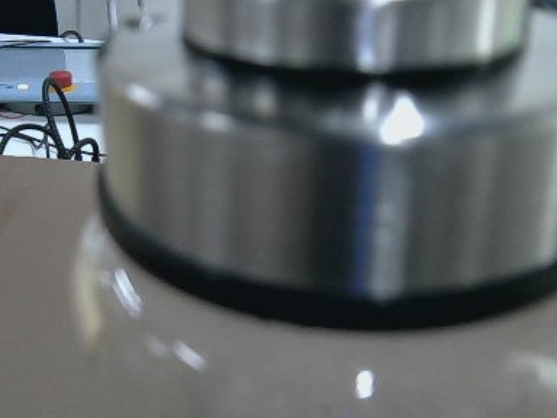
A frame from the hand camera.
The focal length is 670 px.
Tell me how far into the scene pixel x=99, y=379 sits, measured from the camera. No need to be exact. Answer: 31 cm.
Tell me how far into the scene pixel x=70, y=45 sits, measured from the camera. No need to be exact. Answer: 102 cm.
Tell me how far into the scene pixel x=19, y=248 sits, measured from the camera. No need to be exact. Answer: 40 cm.
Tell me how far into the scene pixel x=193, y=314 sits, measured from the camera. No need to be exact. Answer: 33 cm.
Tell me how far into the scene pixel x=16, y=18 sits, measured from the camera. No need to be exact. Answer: 144 cm.
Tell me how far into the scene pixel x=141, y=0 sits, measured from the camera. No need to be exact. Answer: 210 cm.
